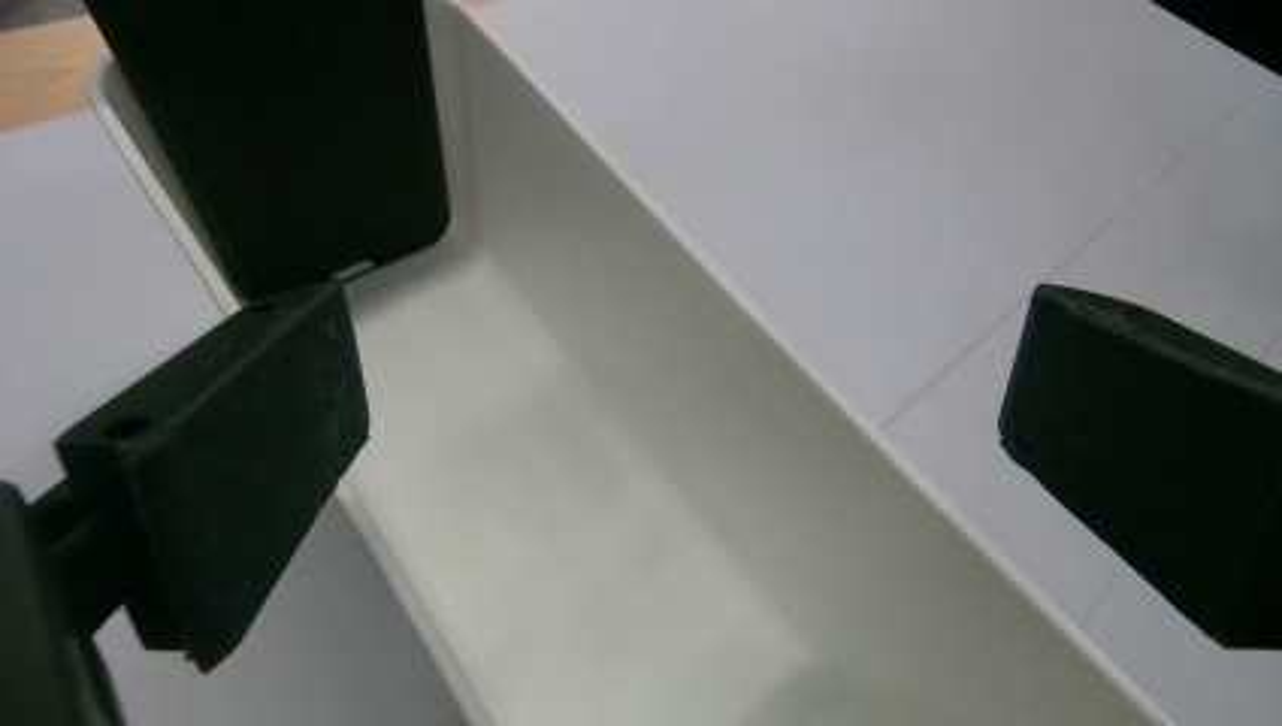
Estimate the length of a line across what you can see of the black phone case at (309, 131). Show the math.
True size ≈ 7.7 cm
Opposite edges: (165, 150), (435, 115)
Apparent size = √((435 − 165)² + (150 − 115)²) = 272 px
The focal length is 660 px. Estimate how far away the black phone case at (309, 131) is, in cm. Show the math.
Distance from the camera = focal length × true size ÷ apparent size = 660 × 7.7 ÷ 272 = 18.7 cm
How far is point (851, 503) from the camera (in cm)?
15.3
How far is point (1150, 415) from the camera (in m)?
0.071
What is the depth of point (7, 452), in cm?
19.4
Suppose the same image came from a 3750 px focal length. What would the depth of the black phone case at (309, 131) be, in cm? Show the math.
Distance from the camera = focal length × true size ÷ apparent size = 3750 × 7.7 ÷ 272 = 106.2 cm
